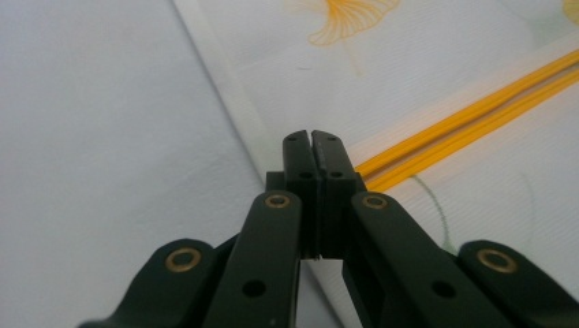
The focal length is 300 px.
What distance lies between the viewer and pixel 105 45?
13.8 centimetres

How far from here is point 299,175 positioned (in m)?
0.081

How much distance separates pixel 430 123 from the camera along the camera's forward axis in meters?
0.128

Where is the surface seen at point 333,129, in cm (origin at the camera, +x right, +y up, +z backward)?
(1.9, 1.5, -12.7)

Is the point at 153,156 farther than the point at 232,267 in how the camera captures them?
Yes

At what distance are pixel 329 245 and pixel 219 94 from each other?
8.5 centimetres

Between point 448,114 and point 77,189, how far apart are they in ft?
0.520

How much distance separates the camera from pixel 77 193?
11.7cm

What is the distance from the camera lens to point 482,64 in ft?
0.451

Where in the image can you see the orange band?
[478,103]

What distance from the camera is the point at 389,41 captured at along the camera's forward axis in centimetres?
14.1

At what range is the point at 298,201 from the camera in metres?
0.073

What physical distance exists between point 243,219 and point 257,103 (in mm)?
50

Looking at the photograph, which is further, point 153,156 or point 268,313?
point 153,156

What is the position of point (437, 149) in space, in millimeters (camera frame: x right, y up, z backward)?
(62, 6, -124)

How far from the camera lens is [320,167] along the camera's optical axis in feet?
0.274

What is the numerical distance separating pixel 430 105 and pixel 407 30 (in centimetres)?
4.1

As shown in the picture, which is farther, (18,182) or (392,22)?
(392,22)
